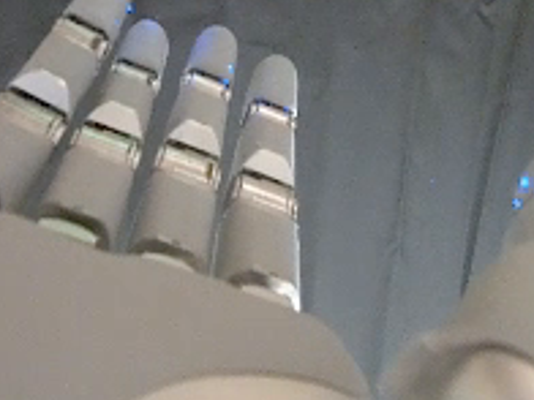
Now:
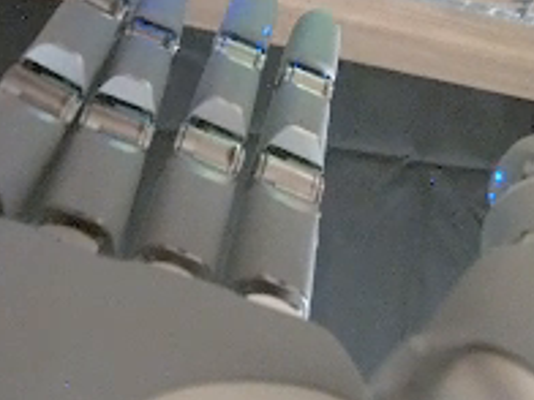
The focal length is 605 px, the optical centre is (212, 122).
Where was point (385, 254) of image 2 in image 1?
[389, 56]
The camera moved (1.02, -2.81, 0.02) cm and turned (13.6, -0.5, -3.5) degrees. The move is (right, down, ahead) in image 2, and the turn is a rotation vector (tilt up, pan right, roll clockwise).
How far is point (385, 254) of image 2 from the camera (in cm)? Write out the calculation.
In image 1: (389, 56)
Lens distortion: small, but non-square pixels can throw off triangulation
Depth by eye ≈ 61.5 cm
